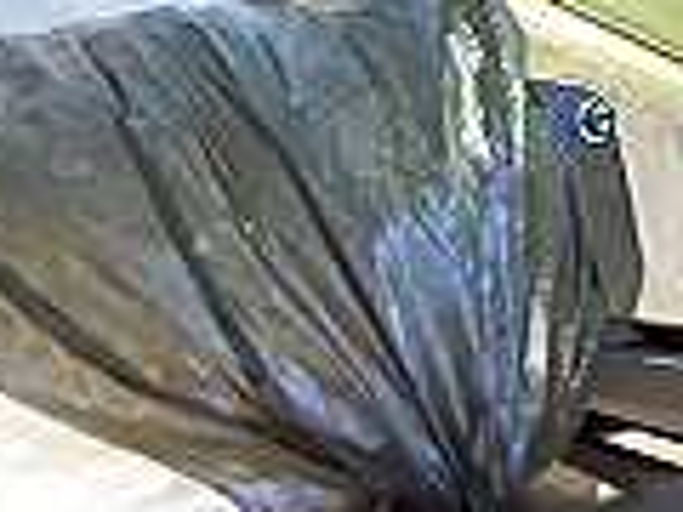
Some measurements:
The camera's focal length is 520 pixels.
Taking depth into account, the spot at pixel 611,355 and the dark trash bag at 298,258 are one hundred sixty-six millimetres apart.
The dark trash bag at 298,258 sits one hundred thirty-four millimetres from the camera.
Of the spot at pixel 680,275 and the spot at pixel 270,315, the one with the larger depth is the spot at pixel 680,275.
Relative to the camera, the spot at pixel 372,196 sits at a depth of one hundred thirty-three millimetres.
